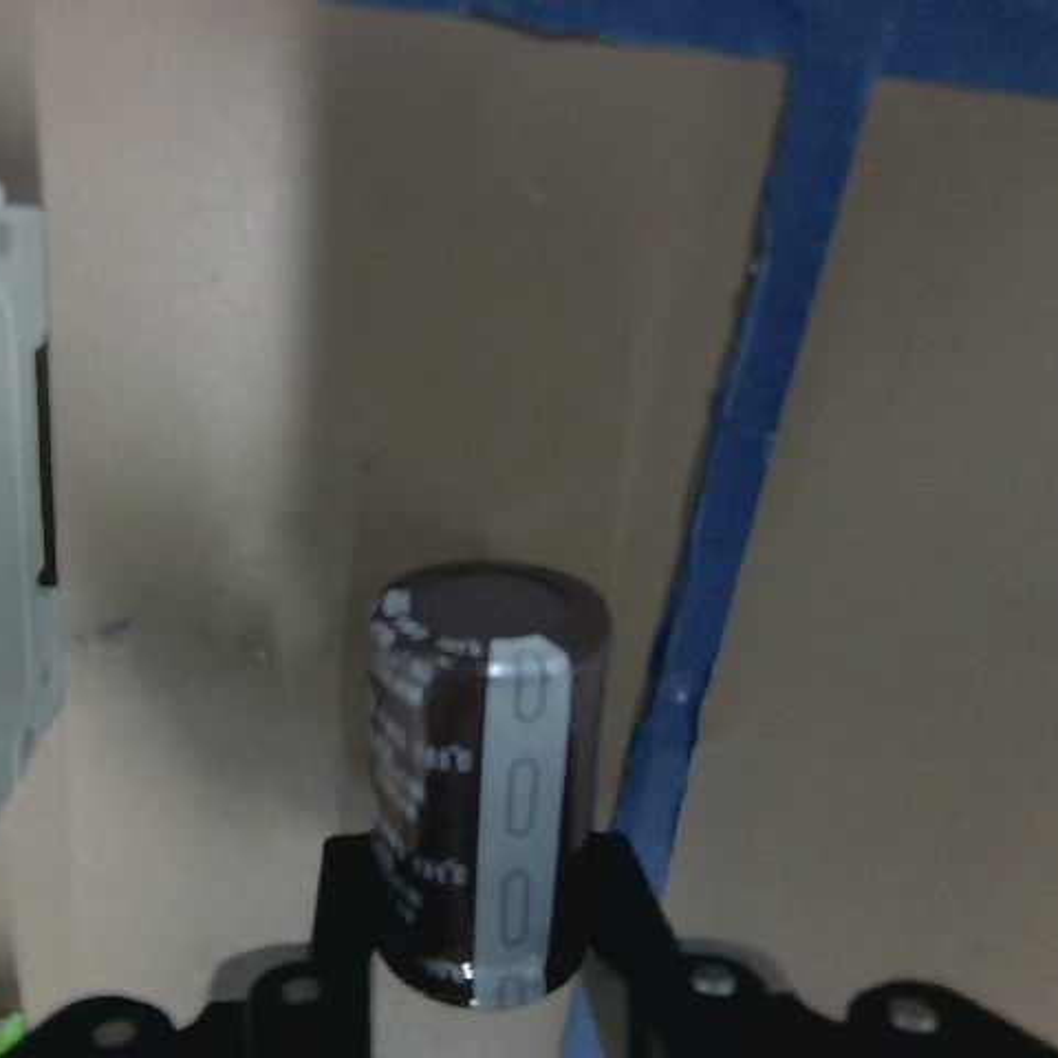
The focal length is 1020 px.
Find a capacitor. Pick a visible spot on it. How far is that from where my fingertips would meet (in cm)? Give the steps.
Where the fingertips would meet: pixel (472, 898), depth ≈ 16.0 cm
Capacitor: pixel (488, 651), depth ≈ 11.4 cm
Ahead = object depth − fingertip depth = 11.4 − 16.0 = -4.6 cm
Right of the fingertips ≈ -0.2 cm
Down from the fingertips ≈ -4.5 cm
Total distance = √(ahead² + right² + down²) = √((-4.6)² + (-0.2)² + (-4.5)²) = 6.4 cm
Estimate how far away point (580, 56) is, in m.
0.121
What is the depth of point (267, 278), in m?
0.132
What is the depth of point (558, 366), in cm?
13.5
